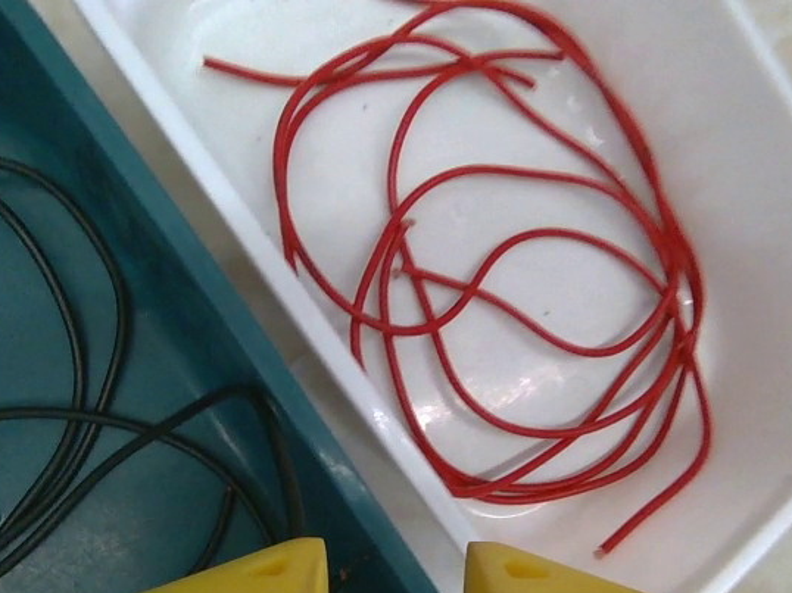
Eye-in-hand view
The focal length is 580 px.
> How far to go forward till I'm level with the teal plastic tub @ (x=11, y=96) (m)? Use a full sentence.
The teal plastic tub lies ahead of the gripper tips, along the gripper axis, by 0.095 metres.
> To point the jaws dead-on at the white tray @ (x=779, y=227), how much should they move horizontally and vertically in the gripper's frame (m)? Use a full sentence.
In the plane normal to the approach direction, the tool must move to align with the white tray by 0.128 metres to the right and 0.027 metres up.
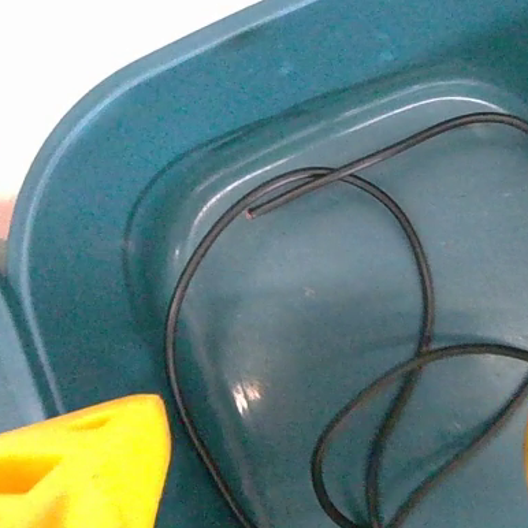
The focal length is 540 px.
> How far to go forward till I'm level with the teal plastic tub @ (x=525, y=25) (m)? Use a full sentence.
The teal plastic tub @ (x=525, y=25) lies ahead of the gripper tips, along the gripper axis, by 0.084 metres.
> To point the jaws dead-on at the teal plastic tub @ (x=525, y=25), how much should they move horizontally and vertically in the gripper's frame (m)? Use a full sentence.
In the plane normal to the approach direction, the tool must move to align with the teal plastic tub @ (x=525, y=25) by 0.048 metres to the right and 0.058 metres up.
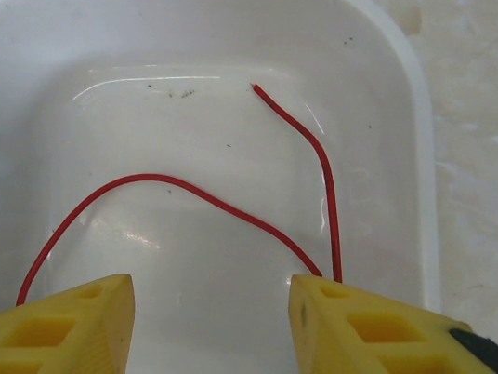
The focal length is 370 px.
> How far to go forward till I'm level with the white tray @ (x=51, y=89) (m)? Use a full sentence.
The white tray lies ahead of the gripper tips, along the gripper axis, by 0.091 metres.
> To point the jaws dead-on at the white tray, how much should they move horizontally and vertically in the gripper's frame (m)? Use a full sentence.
In the plane normal to the approach direction, the tool must move to align with the white tray by 0.071 metres to the left and 0.028 metres up.
